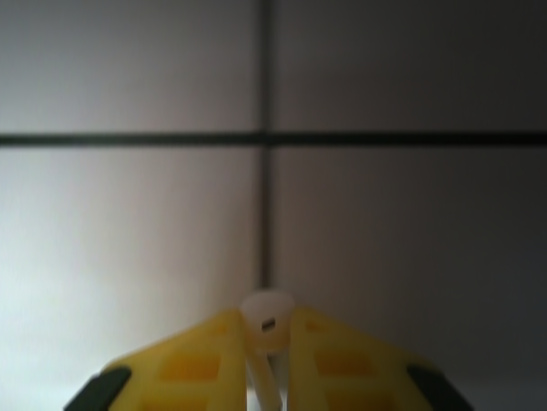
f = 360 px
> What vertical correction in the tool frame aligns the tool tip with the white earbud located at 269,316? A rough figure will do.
up: 3 millimeters
